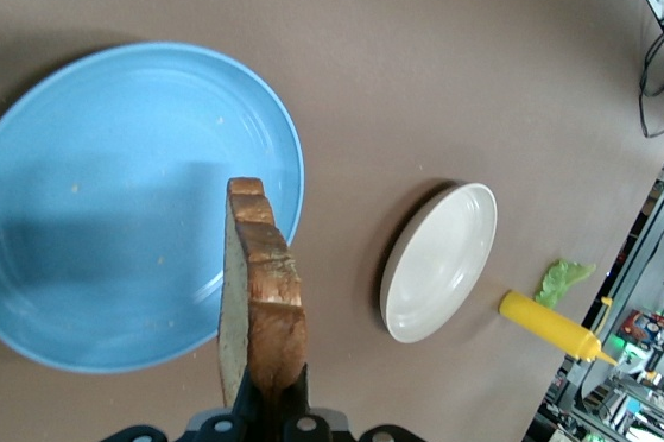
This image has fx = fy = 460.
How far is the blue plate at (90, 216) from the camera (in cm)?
24.1
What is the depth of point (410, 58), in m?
0.385
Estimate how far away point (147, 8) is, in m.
0.237
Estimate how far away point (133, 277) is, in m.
0.282
